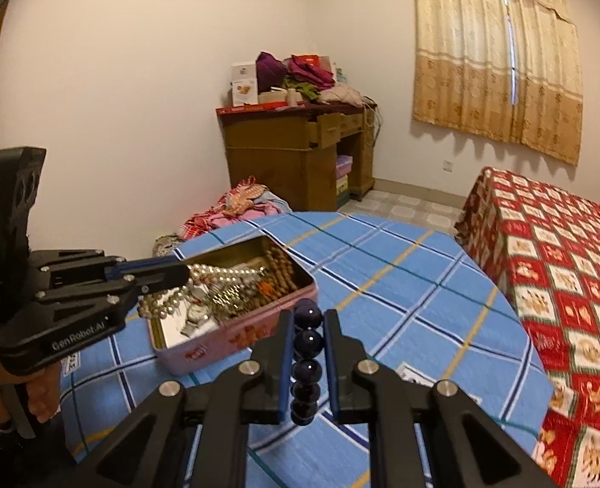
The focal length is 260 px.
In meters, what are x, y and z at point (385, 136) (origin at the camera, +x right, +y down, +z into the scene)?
(0.734, -0.942, 2.044)

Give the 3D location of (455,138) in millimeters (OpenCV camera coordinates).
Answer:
(1258, -866, 1713)

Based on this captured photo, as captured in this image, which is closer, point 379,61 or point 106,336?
point 106,336

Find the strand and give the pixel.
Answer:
(220, 276)

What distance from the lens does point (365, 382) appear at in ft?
0.229

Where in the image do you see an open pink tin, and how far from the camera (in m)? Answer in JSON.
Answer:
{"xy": [245, 335], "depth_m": 0.264}

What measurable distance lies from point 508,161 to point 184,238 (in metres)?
2.380

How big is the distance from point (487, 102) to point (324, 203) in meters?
1.506

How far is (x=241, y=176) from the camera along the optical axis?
1524 millimetres

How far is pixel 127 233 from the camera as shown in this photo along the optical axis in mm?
1067

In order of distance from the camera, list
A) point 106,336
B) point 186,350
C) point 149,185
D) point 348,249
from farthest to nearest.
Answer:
point 149,185 → point 348,249 → point 186,350 → point 106,336

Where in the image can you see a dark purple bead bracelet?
(307, 369)

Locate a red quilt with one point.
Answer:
(567,280)

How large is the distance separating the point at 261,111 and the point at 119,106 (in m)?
0.710

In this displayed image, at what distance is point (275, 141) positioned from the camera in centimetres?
128.0

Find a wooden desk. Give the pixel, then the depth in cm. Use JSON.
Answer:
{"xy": [296, 153], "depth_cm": 125.2}

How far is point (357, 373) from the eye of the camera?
7.2cm

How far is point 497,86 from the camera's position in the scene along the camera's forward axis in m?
1.236

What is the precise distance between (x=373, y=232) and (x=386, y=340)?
0.768ft

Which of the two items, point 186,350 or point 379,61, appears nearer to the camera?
point 186,350

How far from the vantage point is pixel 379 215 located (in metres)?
1.897

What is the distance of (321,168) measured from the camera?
137.9 cm
